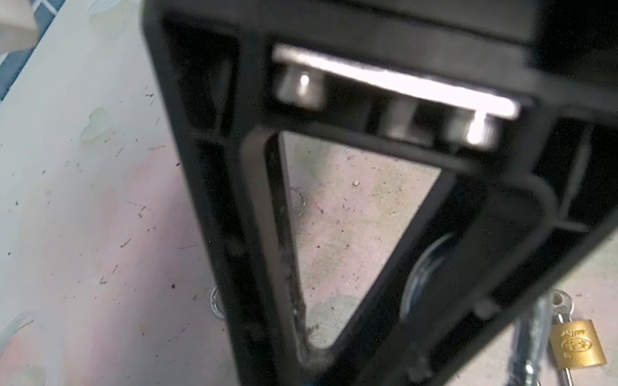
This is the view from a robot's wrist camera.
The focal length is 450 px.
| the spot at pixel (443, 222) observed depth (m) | 0.086 |
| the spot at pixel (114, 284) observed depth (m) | 0.335 |
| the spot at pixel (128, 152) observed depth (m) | 0.385 |
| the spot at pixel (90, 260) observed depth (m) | 0.352 |
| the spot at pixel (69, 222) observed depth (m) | 0.375 |
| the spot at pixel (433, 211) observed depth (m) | 0.090 |
